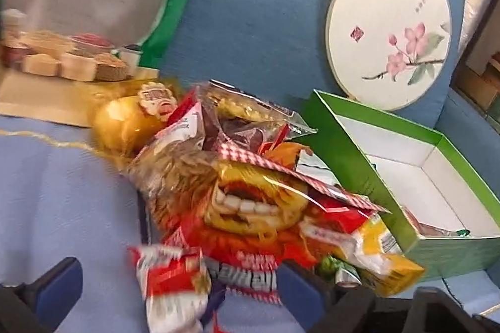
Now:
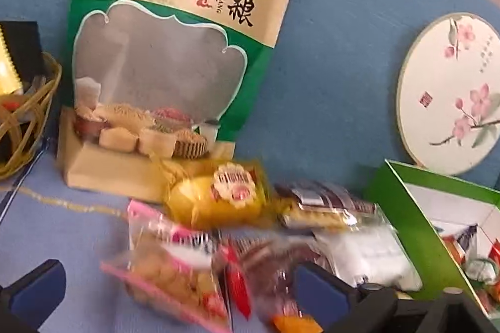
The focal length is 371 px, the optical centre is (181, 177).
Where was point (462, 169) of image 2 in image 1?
[398, 105]
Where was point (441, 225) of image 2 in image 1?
[377, 160]
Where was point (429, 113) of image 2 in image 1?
[360, 47]
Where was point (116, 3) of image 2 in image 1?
out of view
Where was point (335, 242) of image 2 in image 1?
hidden
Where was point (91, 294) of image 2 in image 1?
[12, 209]
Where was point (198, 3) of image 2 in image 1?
out of view
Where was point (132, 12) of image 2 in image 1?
out of view
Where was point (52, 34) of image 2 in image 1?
out of view
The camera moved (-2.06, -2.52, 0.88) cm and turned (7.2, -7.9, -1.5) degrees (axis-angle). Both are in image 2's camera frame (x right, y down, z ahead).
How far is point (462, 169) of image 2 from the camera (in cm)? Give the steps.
Same point in image 1: (398, 105)
Lens distortion: too large to triangulate
Estimated depth: about 37.5 cm
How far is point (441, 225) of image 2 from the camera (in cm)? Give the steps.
Same point in image 1: (377, 160)
Lens distortion: too large to triangulate
Estimated depth: about 40.6 cm
